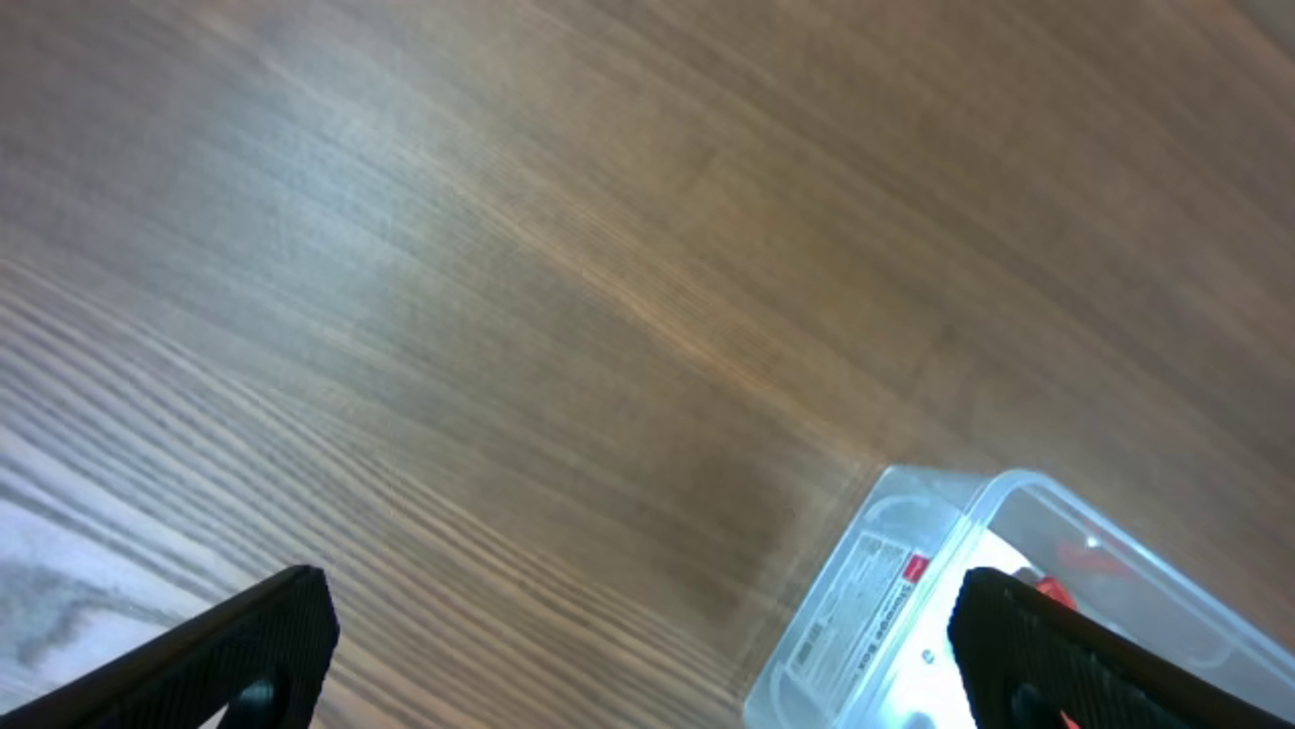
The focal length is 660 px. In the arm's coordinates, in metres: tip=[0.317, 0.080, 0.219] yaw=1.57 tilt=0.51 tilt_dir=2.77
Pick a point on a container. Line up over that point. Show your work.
Container: pixel (860, 669)
Spot straight below the gripper: (553, 440)
Offset right in the image ≈ 0.121 m
Offset up in the image ≈ -0.086 m
Image right, in the arm's axes = (cos(yaw), sin(yaw)) = (cos(1.57), sin(1.57)) = (0.001, 1.000)
Image up, in the arm's axes = (-sin(yaw), cos(yaw)) = (-1.000, 0.001)
Move = offset right × image right + offset up × image up = 0.121 × (0.001, 1.000) + (-0.086) × (-1.000, 0.001) = (0.086, 0.121) m
Goal = tip + move = (0.317, 0.080) + (0.086, 0.121) = (0.403, 0.201) m
Distance to move = √(0.086² + 0.121²) = 0.148 m
Lined up already (within 0.02 m)? 0.148 ≥ 0.02, so no
